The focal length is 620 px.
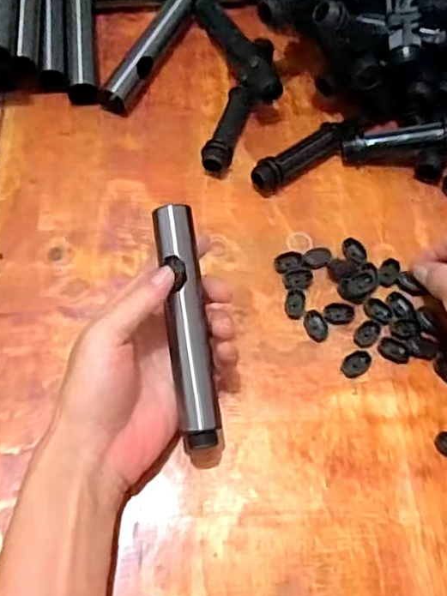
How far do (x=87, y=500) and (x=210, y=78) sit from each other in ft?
1.225

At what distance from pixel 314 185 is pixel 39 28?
0.269m

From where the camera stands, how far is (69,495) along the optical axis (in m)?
0.344

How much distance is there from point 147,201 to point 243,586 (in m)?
0.282

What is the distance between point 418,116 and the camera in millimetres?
524

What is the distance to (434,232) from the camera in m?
0.496

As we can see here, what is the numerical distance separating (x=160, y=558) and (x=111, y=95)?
1.171 feet

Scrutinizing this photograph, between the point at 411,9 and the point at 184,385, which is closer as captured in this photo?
the point at 184,385

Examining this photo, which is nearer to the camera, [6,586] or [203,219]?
[6,586]

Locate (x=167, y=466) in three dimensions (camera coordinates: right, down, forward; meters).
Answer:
(-0.036, 0.108, 0.400)

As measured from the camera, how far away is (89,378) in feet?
1.147

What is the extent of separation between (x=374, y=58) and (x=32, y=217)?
303 mm

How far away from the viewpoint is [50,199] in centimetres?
48.5

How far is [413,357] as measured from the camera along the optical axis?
44.5 cm

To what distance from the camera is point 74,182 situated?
1.616 feet

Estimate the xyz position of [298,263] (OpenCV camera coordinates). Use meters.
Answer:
(0.055, -0.026, 0.468)

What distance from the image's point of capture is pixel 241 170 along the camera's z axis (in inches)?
20.02

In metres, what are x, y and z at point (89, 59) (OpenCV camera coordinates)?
(-0.114, -0.203, 0.527)

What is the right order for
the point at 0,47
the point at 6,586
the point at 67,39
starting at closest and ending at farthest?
the point at 6,586 → the point at 0,47 → the point at 67,39

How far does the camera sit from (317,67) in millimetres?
563

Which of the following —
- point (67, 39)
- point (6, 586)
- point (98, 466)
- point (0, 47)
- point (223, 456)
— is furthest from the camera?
point (67, 39)

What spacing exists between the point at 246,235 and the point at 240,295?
53 mm

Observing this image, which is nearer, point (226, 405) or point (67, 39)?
point (226, 405)
